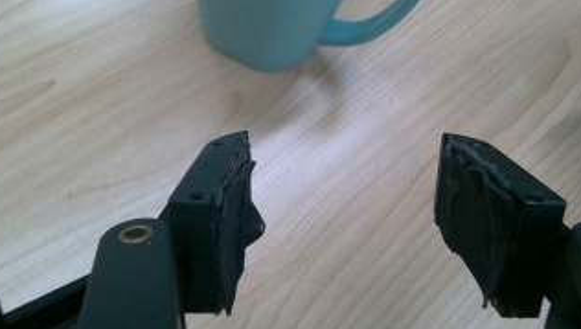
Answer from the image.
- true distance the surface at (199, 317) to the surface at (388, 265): 9.4 centimeters
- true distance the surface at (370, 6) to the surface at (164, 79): 14.2 centimeters
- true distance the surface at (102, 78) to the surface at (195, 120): 5.4 centimeters
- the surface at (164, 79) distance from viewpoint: 21.8 centimeters
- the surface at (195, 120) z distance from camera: 21.2 centimeters
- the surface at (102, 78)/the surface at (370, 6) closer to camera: the surface at (102, 78)
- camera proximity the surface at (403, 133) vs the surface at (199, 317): the surface at (199, 317)
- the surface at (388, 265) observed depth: 20.1 centimeters
